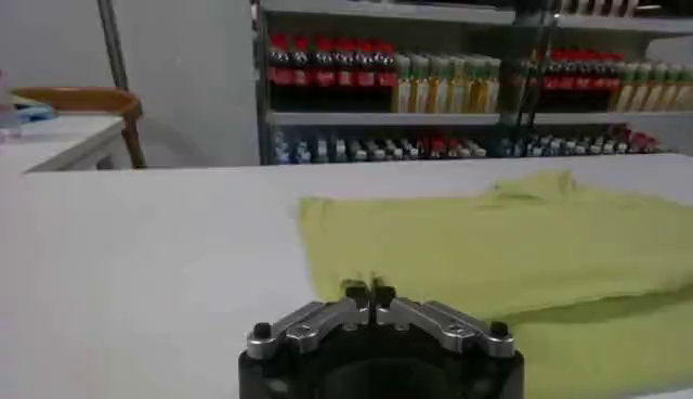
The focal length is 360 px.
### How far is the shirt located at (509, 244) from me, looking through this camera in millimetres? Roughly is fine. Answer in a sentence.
From where the picture was taken, the shirt located at (509, 244) is about 381 mm away.

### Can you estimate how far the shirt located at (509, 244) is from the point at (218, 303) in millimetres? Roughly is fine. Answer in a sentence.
The vector from the point at (218, 303) to the shirt located at (509, 244) has a length of 295 mm.

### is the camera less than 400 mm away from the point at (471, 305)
Yes

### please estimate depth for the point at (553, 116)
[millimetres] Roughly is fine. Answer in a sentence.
From the lens, the point at (553, 116) is about 1424 mm away.

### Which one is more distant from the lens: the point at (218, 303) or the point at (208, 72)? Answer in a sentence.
Given the point at (218, 303) and the point at (208, 72), the farther one from the lens is the point at (208, 72).

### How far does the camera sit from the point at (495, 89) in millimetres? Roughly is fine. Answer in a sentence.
The camera sees the point at (495, 89) at a depth of 1369 mm.

